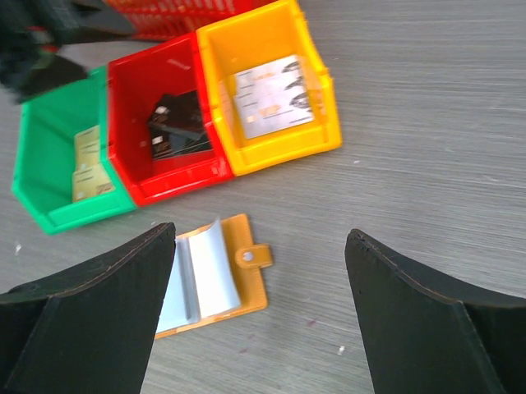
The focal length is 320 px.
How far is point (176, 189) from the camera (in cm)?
35.6
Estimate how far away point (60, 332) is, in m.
0.067
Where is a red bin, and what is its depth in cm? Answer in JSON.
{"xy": [168, 67], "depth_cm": 40.5}
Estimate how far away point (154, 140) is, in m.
0.423
